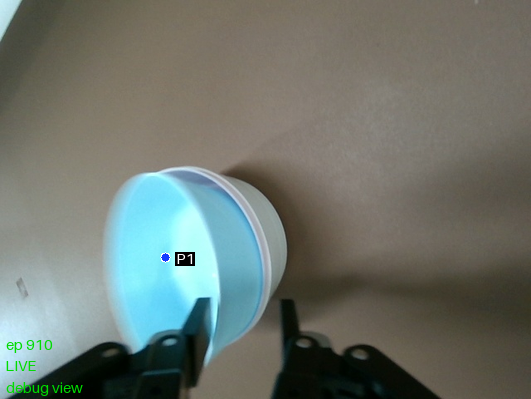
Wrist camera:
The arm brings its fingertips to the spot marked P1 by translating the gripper 0.065 m left, 0.009 m up and 0.077 m forward.
